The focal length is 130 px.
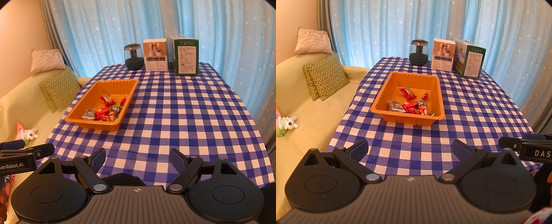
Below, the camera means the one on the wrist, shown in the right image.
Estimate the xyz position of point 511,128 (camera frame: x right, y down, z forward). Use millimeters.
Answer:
(418, 81, 406)

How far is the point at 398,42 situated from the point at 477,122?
3.141ft

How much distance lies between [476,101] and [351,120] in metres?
0.522

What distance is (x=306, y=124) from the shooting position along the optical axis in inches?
30.60

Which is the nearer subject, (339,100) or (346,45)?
(339,100)

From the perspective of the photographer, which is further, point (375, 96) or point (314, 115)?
point (314, 115)

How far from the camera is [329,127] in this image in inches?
31.80

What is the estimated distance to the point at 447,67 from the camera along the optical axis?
75.2cm

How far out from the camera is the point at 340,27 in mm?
1044

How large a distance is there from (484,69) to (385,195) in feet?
3.809

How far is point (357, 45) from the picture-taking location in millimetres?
1179

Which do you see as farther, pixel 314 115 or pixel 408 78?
pixel 314 115

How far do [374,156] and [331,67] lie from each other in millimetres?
1135

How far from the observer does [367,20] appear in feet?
3.161

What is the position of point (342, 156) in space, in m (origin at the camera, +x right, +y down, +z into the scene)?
(-0.047, 0.033, 0.076)

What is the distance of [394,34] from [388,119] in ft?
3.006

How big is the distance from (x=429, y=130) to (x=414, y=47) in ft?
1.912

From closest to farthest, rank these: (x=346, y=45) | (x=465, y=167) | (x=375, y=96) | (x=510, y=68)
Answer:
(x=465, y=167), (x=375, y=96), (x=510, y=68), (x=346, y=45)

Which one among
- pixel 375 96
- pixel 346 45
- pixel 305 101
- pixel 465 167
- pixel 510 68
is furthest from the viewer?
pixel 346 45

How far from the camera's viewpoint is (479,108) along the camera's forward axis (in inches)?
19.61

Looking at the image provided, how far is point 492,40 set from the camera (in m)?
0.737

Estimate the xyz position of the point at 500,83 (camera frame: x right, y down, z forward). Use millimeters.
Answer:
(807, -233, 940)

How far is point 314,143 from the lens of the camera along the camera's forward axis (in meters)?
0.681
